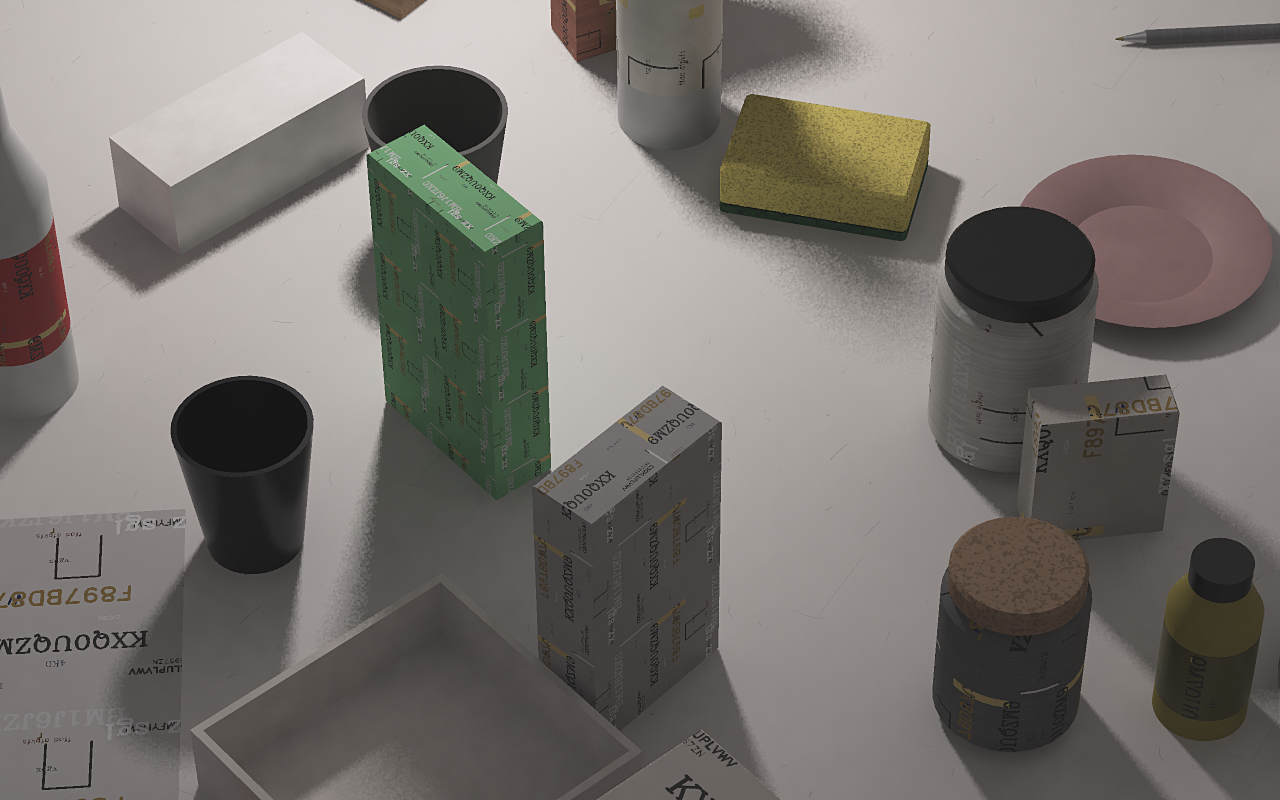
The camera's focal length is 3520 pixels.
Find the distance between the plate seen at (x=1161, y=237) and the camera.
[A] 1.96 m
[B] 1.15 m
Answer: A
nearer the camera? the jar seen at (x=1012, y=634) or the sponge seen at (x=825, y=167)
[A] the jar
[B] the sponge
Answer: A
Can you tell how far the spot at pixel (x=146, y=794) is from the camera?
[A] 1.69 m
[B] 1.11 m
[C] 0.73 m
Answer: A
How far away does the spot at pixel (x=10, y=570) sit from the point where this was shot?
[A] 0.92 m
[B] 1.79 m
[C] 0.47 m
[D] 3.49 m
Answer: B
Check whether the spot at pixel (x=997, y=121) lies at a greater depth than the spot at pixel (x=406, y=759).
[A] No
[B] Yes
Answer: B
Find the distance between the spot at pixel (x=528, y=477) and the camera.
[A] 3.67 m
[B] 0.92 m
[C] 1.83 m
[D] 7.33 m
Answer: C
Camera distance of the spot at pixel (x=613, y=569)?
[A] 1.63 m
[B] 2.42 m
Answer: A
